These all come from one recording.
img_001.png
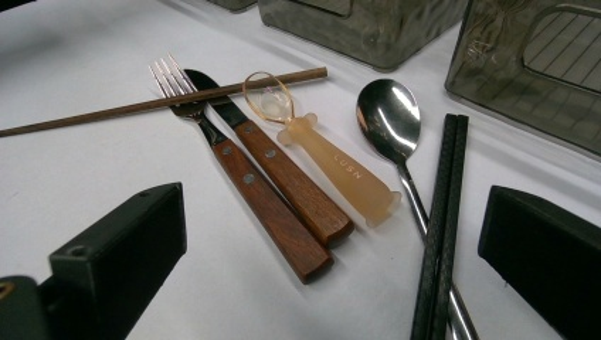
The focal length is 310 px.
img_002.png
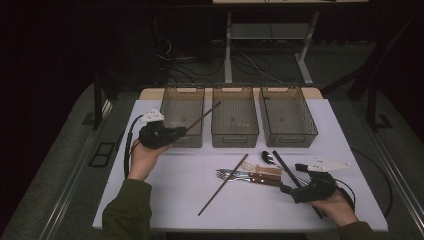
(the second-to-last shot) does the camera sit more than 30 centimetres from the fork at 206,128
Nope.

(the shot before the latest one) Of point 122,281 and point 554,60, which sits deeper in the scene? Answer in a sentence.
That would be point 554,60.

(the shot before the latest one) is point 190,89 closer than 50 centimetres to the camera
Yep.

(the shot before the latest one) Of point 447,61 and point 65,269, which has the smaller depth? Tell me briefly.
Point 65,269, it seems.

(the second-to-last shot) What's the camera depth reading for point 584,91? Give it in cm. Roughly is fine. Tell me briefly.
Roughly 14 centimetres.

